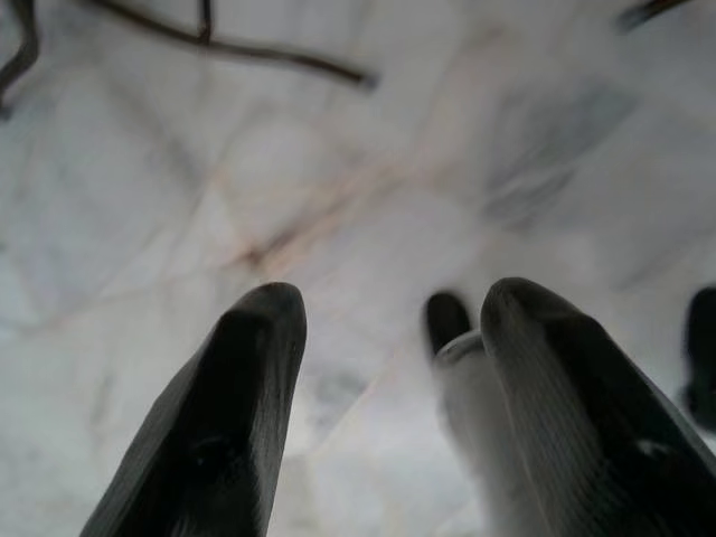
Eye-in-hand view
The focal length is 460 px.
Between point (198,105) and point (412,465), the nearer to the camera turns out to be point (412,465).
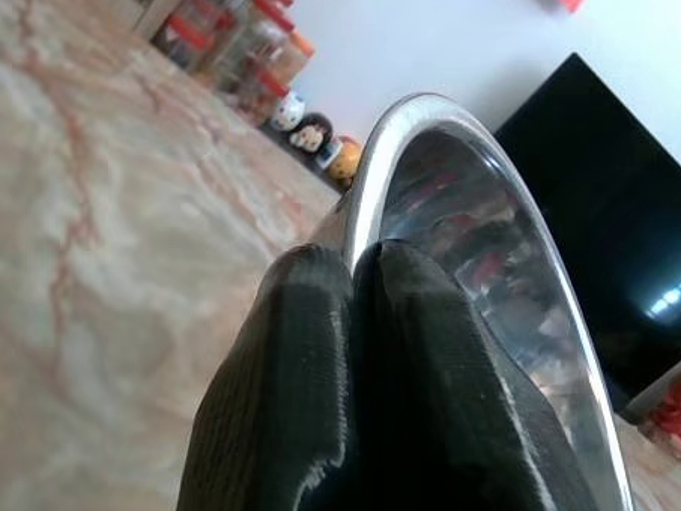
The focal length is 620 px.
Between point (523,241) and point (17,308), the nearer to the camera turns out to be point (523,241).
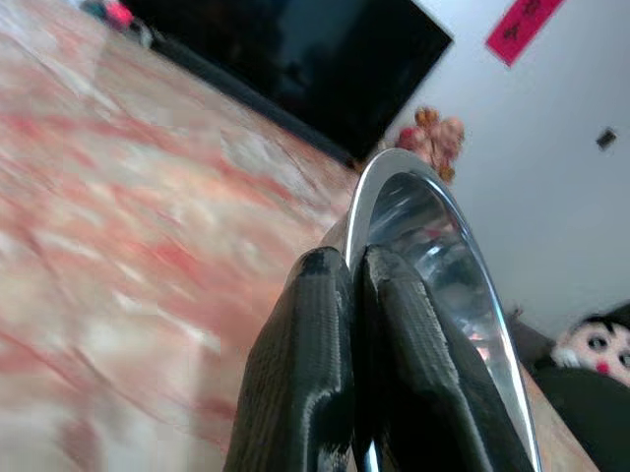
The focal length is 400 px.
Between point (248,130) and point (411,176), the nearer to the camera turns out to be point (411,176).
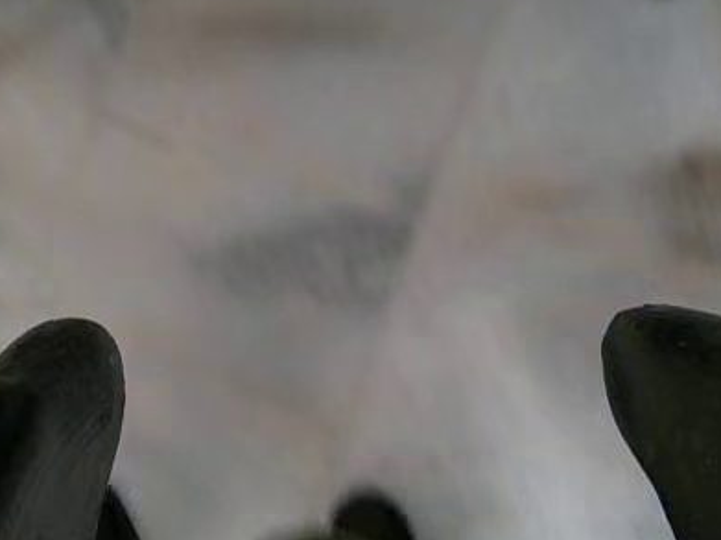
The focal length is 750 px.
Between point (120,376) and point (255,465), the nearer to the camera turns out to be point (120,376).
